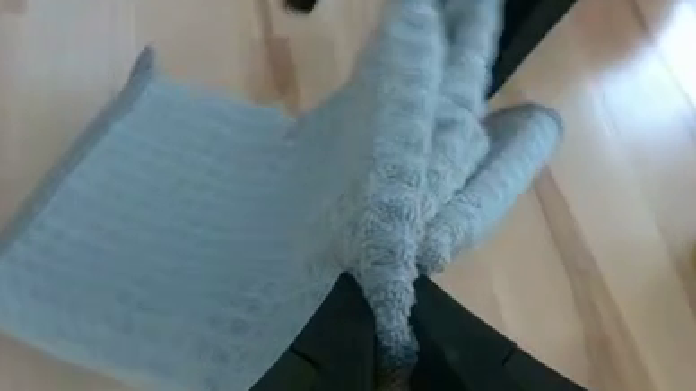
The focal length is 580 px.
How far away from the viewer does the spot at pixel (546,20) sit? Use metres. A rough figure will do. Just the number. 0.16
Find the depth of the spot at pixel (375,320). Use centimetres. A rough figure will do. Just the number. 8
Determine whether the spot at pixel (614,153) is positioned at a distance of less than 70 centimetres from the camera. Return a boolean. True
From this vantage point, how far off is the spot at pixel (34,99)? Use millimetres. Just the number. 227
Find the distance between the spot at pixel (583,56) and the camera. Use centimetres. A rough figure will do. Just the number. 31
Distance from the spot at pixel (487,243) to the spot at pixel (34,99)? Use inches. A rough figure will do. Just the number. 8
